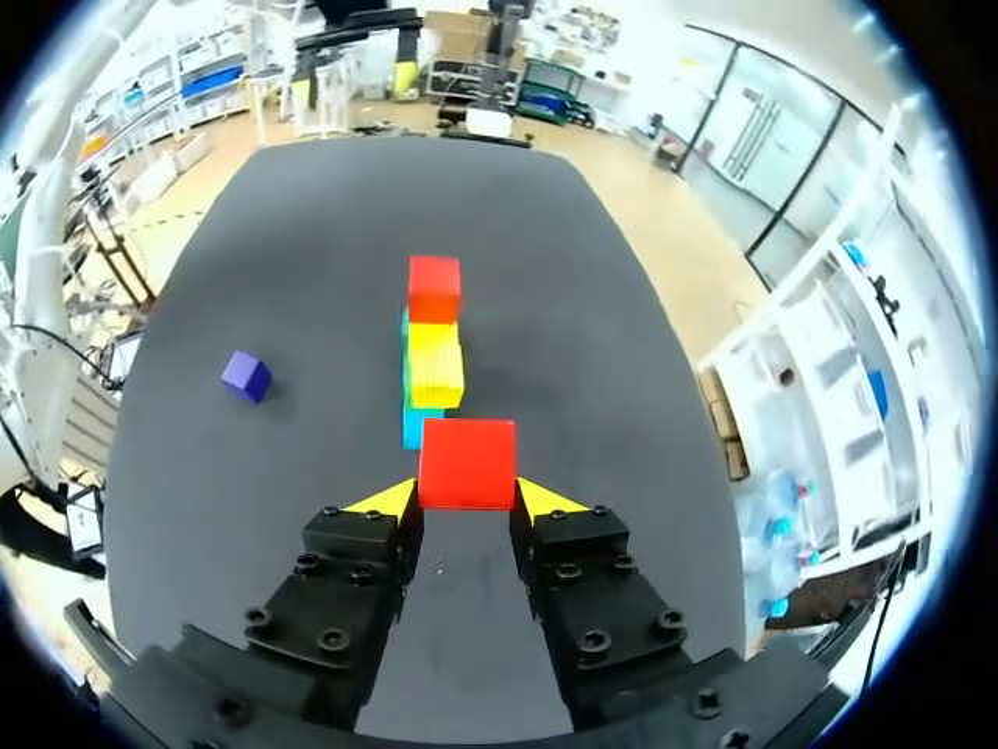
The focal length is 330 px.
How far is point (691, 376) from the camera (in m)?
0.352
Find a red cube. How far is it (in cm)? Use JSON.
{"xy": [470, 453], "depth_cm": 9.8}
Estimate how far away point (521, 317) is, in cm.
34.2
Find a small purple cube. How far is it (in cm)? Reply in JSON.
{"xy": [247, 375], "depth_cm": 22.0}
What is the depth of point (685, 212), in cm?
255.8
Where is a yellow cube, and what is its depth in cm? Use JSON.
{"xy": [434, 358], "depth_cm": 19.2}
